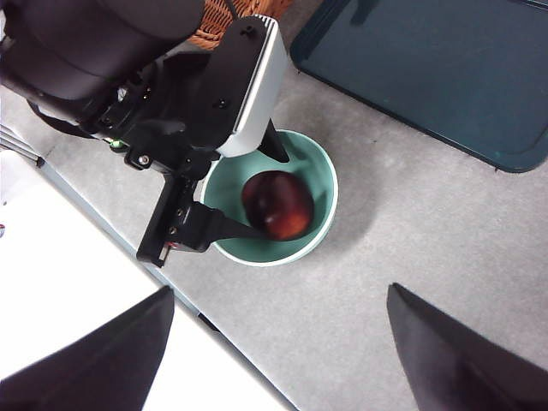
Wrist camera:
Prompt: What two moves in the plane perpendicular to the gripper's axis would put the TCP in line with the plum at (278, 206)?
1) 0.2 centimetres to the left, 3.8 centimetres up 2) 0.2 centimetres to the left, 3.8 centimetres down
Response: 2) 0.2 centimetres to the left, 3.8 centimetres down

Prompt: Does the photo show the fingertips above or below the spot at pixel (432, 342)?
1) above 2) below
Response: 1) above

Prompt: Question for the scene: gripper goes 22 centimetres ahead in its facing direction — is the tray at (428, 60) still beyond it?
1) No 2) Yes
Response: 2) Yes

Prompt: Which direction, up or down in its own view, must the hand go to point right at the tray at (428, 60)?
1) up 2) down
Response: 1) up

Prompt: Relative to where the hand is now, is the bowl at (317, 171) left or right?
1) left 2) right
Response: 2) right

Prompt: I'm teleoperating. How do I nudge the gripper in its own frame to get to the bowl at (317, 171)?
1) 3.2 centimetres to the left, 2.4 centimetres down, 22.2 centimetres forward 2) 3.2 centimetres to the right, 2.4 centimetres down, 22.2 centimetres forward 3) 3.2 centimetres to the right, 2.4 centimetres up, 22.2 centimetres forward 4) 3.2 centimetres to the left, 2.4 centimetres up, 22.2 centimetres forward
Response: 2) 3.2 centimetres to the right, 2.4 centimetres down, 22.2 centimetres forward

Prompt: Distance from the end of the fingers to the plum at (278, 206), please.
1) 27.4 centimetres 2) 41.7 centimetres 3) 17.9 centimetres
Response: 3) 17.9 centimetres

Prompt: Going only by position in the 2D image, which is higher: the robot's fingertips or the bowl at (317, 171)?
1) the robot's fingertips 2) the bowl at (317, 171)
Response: 2) the bowl at (317, 171)

